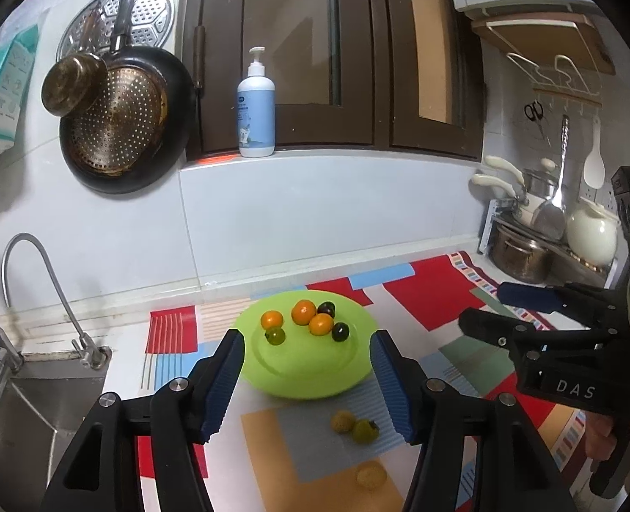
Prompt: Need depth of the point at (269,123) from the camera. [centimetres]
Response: 36.3cm

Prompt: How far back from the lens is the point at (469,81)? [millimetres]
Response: 496mm

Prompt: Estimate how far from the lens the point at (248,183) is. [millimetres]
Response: 382mm

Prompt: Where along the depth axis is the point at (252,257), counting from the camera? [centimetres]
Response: 43.8cm

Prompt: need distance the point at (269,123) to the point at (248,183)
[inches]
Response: 4.0in

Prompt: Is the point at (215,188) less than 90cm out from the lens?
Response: Yes

